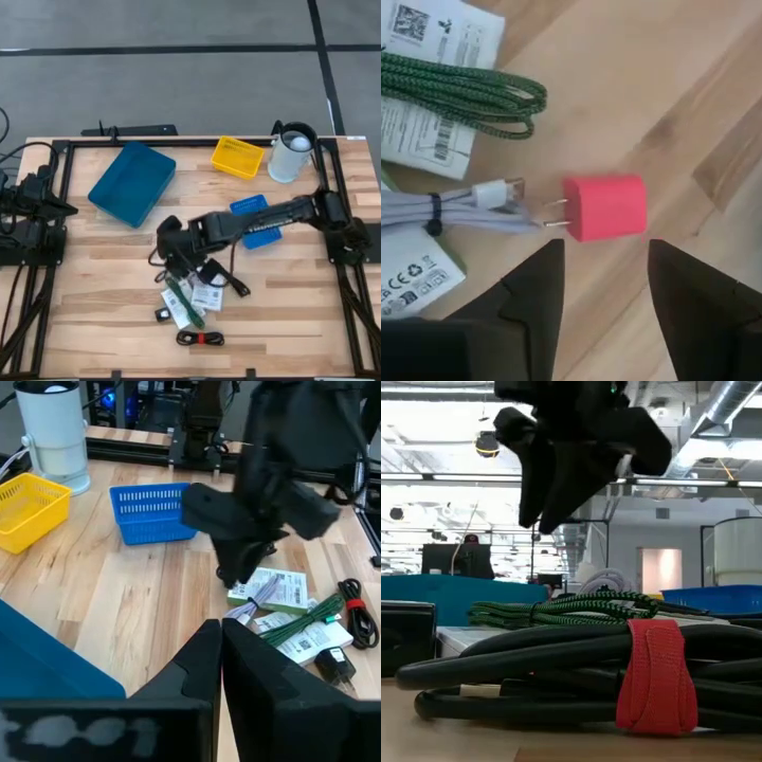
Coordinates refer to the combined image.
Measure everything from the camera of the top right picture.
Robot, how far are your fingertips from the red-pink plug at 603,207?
0.071 m.
